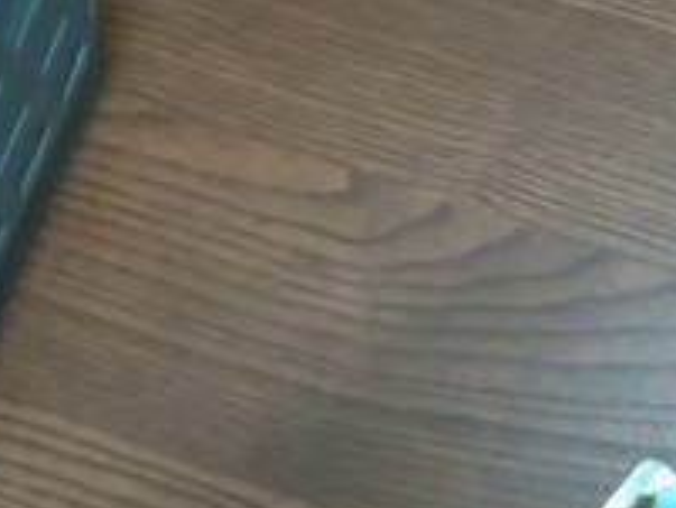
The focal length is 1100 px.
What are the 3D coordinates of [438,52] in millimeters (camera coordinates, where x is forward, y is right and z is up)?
(428, 40, 77)

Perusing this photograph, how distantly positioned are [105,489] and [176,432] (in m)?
0.033

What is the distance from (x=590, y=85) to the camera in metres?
0.414

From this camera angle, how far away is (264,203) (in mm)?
426

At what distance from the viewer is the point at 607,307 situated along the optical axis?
39.4 centimetres

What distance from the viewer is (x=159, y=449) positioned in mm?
413

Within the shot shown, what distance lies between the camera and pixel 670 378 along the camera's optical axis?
384 mm

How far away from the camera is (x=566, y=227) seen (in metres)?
0.403

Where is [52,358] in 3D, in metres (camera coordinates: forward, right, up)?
(0.428, -0.106, -0.040)

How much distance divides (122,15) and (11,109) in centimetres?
10.6

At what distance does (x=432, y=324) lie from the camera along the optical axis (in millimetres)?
404

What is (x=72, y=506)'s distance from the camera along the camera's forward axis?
16.28 inches

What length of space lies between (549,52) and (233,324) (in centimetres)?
15.9

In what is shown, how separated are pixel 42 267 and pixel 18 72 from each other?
3.98 inches

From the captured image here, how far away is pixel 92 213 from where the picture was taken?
0.438m

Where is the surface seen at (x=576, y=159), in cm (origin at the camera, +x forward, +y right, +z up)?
(40.8, 9.1, 3.5)

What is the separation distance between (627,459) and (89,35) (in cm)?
24.1

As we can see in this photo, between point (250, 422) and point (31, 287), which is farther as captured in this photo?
point (31, 287)

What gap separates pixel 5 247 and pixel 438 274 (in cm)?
15.1
